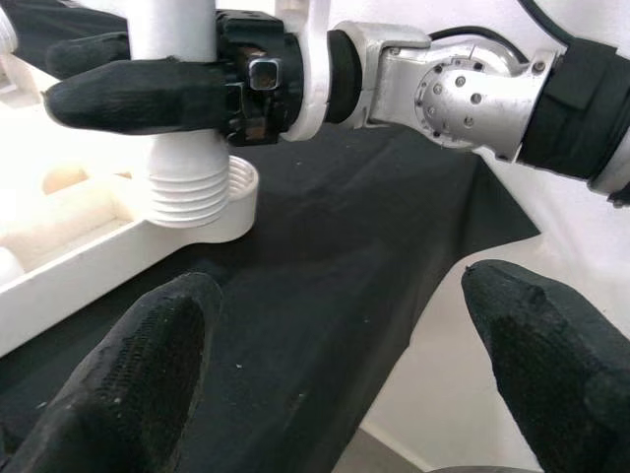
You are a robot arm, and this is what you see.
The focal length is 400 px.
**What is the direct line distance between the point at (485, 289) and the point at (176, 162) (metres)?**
0.140 metres

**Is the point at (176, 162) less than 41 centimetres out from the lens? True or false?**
true

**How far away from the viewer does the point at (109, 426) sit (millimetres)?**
57 millimetres

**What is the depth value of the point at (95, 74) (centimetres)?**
13.3 centimetres

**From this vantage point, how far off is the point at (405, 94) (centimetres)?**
21.7 centimetres

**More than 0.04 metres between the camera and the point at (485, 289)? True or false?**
true

